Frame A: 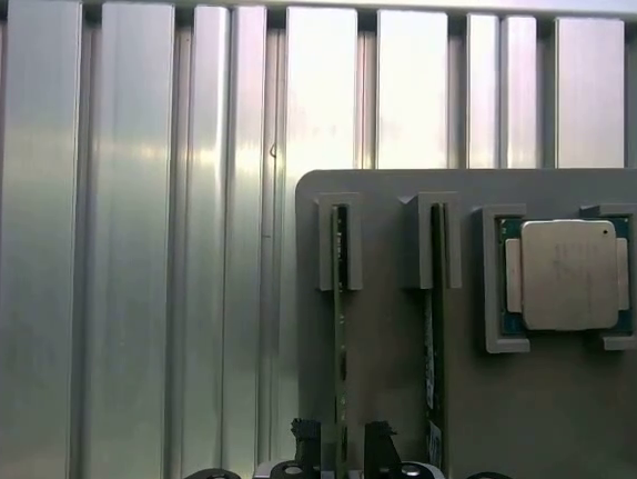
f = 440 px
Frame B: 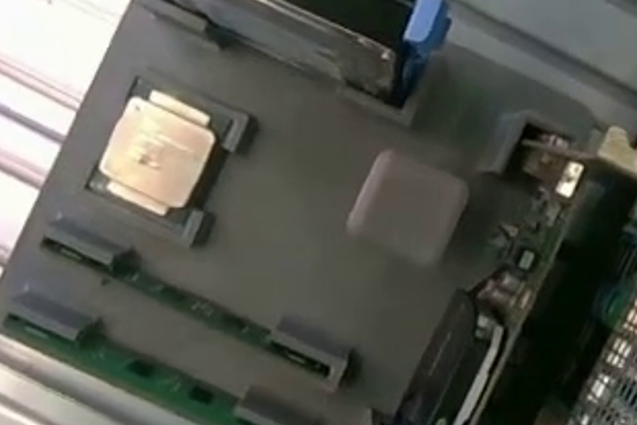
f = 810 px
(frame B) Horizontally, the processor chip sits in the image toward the left.
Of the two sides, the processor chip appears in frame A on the right.
